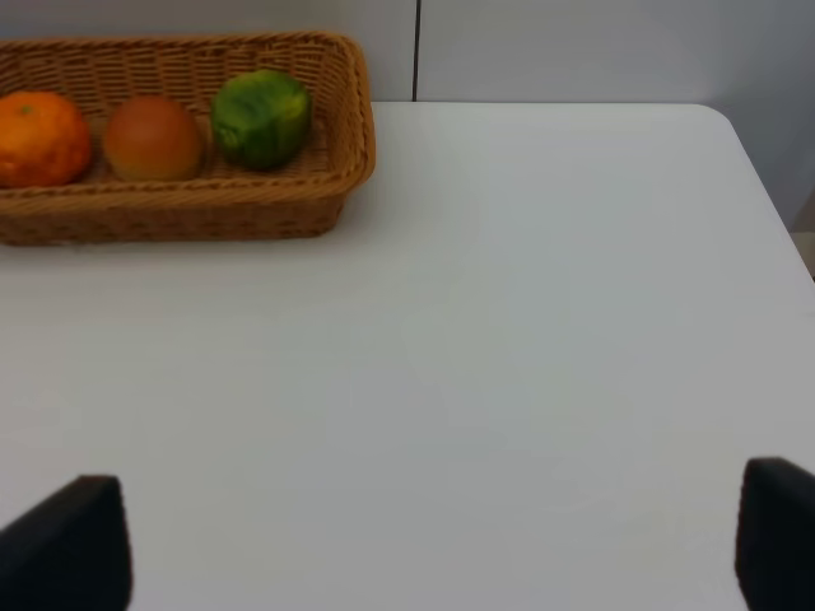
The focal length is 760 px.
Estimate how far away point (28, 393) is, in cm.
44.3
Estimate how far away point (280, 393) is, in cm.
44.7
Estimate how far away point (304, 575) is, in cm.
37.5
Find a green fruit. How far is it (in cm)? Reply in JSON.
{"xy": [261, 108], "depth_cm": 51.5}
